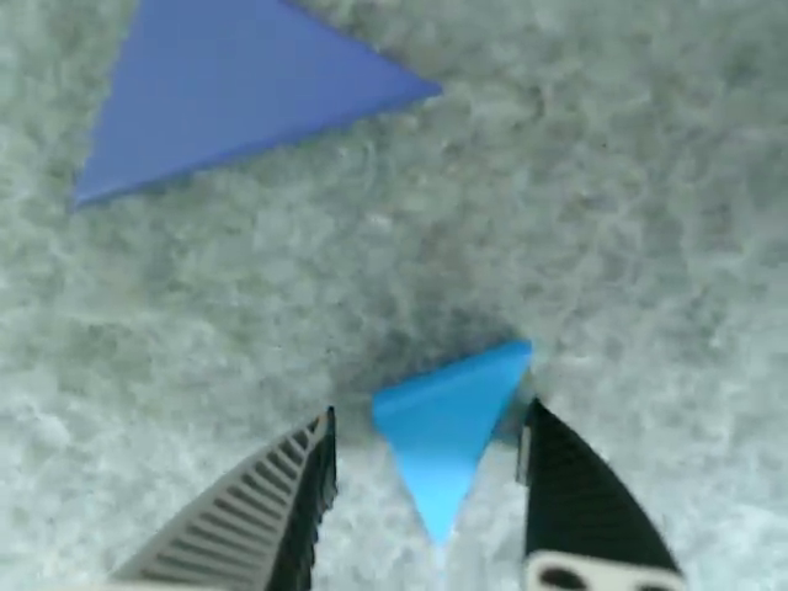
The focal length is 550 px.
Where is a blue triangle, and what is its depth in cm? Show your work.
Location: (436, 419)
Opposite edges: (377, 394), (485, 444)
Size in the image = √((485 − 377)² + (444 − 394)²) = 119 px
True size ≈ 2.6 cm
Distance from the camera = focal length × true size / size in the image = 550 × 2.6 / 119 = 12.0 cm
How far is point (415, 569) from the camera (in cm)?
14.2
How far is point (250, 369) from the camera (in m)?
0.117
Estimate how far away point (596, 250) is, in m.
0.109
